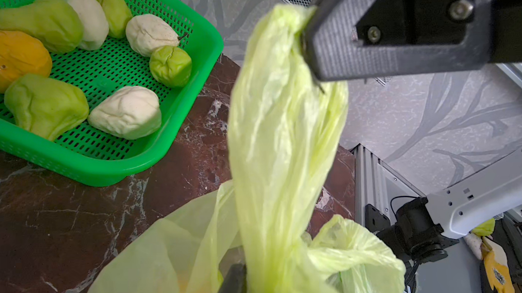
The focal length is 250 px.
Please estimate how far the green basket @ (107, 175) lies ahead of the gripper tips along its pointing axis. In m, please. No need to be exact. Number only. 0.13
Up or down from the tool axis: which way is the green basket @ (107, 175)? down
